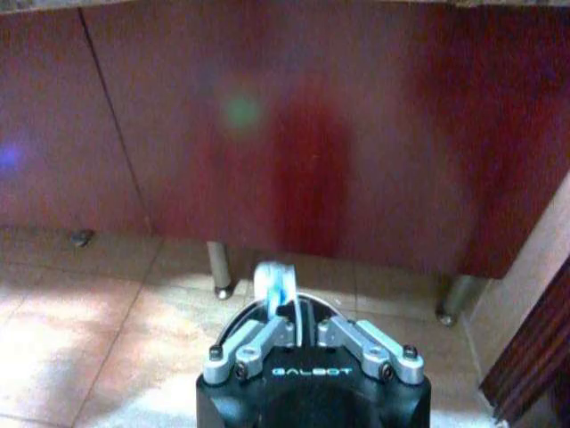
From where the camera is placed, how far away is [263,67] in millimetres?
429

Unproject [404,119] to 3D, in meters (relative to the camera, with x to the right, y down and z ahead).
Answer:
(0.181, -0.116, 0.444)

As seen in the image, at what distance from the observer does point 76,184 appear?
582mm

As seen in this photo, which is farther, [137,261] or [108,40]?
[137,261]

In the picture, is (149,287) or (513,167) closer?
(513,167)

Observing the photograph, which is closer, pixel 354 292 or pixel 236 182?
pixel 236 182

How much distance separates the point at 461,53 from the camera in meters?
0.391

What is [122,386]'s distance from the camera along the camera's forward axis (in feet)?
1.893

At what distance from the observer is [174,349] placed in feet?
2.034

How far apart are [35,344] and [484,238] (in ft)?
3.133

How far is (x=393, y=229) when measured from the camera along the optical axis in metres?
0.546

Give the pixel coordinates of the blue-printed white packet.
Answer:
(277, 287)

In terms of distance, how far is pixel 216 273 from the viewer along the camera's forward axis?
0.673 m

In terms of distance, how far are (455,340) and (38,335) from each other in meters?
0.974

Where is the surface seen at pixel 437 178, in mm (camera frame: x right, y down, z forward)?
(253, -53, 486)

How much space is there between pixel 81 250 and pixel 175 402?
0.500m

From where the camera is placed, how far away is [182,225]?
60.0 cm

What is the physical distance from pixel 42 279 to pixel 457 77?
0.993 metres
